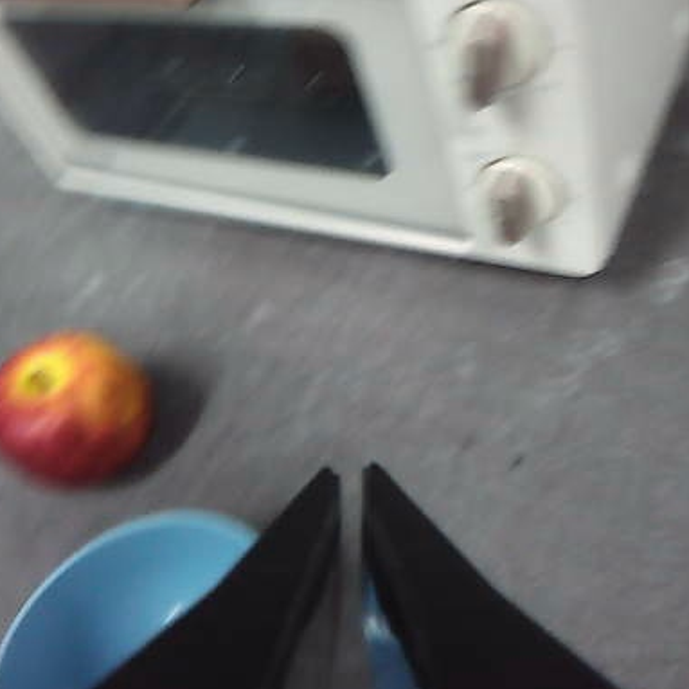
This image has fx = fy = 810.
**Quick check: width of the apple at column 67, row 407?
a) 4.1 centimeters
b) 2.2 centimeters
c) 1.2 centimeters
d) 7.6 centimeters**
d

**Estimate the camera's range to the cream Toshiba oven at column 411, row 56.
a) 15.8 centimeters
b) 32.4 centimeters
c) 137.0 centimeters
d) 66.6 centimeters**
b

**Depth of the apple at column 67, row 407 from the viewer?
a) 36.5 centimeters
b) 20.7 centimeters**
a

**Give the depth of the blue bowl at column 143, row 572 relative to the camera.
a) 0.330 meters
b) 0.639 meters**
a

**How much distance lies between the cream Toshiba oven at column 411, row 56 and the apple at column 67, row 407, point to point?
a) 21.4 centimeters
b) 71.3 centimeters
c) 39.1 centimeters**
a

